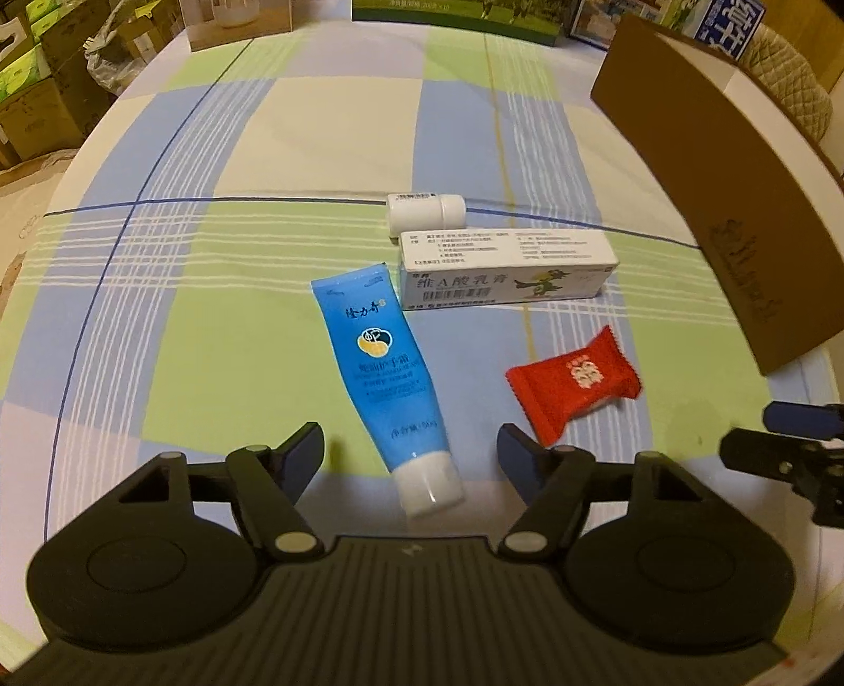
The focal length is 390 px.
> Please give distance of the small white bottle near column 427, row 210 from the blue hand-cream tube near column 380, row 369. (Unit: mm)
Somewhere around 98mm.
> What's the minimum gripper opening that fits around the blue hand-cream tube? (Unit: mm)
40mm, roughly.
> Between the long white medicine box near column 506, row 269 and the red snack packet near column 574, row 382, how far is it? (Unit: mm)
Best guess: 67mm.
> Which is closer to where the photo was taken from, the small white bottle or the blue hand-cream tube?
Closer: the blue hand-cream tube
